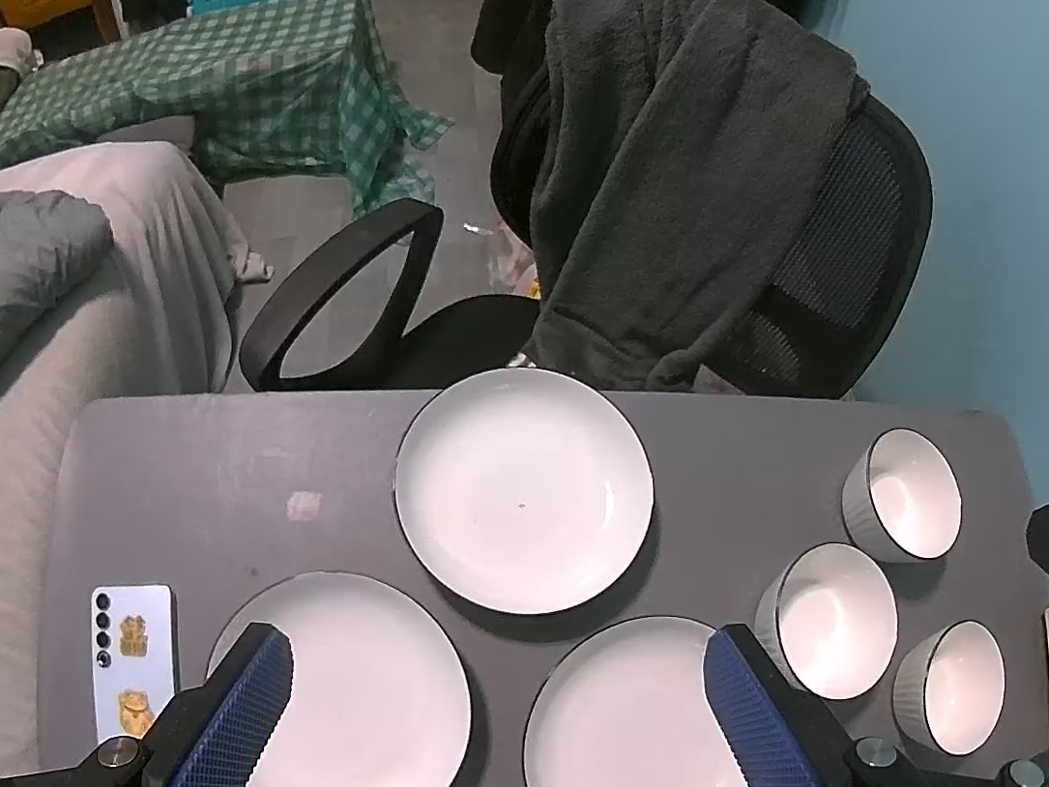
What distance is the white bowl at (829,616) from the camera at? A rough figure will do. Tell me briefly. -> That's 37 cm.
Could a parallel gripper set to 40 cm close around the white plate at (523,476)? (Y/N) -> Y
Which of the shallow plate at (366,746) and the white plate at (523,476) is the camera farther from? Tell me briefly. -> The white plate sits farther back.
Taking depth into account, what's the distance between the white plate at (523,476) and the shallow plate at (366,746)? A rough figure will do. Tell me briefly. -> 20 cm or so.
